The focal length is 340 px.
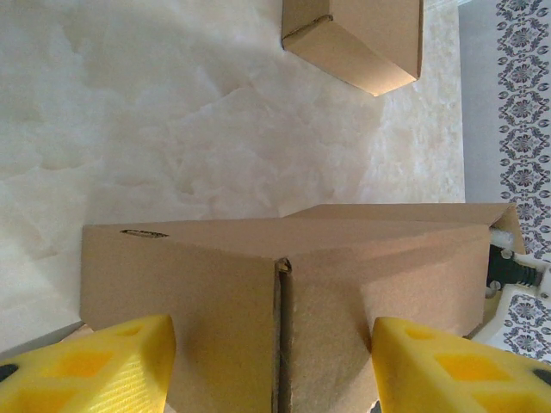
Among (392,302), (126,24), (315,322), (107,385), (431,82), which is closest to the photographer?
(107,385)

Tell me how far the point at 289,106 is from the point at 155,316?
0.775 ft

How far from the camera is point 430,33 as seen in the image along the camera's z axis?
0.486m

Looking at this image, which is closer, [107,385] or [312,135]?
[107,385]

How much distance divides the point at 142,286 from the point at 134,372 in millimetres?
56

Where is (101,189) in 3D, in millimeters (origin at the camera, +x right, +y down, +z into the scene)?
(-94, -11, 187)

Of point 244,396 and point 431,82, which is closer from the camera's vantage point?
point 244,396

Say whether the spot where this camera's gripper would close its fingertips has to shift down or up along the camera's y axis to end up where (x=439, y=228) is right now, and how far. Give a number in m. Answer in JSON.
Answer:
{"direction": "up", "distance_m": 0.026}

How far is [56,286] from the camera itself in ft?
0.567

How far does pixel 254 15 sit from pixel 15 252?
22.7 cm

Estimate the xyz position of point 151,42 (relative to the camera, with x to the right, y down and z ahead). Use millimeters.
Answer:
(-73, -102, 206)

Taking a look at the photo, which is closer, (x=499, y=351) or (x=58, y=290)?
(x=499, y=351)

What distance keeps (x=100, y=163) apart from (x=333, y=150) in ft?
0.704

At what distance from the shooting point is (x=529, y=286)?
178mm

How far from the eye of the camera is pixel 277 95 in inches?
10.97

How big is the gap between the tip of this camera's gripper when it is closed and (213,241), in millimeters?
33

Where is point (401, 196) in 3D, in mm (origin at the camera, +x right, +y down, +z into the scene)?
(167, -16, 428)

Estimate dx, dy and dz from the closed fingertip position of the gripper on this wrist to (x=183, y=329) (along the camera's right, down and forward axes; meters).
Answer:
(-0.026, 0.001, 0.006)

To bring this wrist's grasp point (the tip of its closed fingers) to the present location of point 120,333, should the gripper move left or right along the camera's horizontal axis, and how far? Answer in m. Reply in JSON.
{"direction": "left", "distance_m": 0.036}

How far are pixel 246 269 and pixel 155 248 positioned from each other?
0.050 meters

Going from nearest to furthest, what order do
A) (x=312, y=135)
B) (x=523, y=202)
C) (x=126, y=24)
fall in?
(x=126, y=24), (x=312, y=135), (x=523, y=202)

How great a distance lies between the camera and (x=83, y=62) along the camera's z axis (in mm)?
180

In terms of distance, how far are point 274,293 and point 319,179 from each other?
251 mm

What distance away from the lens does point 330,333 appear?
0.083 metres

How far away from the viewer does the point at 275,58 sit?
0.911 feet

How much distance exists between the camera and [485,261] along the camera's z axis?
6.89 inches

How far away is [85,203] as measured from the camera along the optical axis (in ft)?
0.597
